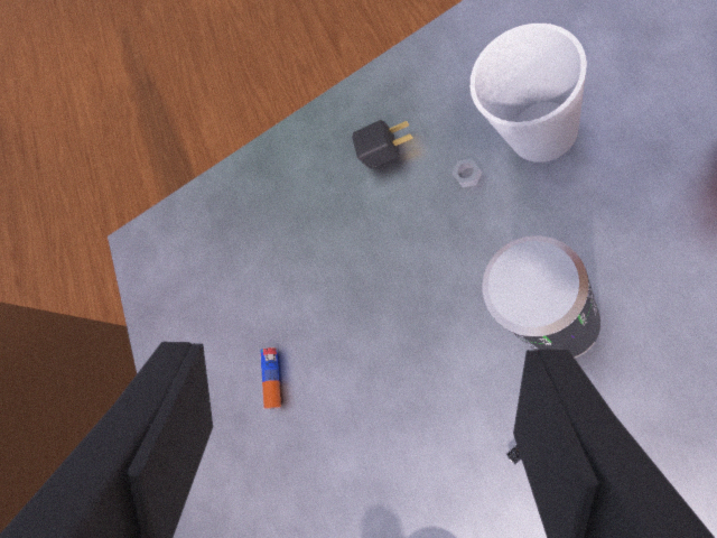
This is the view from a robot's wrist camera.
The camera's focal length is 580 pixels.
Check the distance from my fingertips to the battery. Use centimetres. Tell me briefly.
Looks like 37.0cm.
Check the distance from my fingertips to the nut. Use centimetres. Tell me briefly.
Looks like 36.4cm.
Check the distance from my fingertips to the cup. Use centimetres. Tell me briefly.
Looks like 37.4cm.
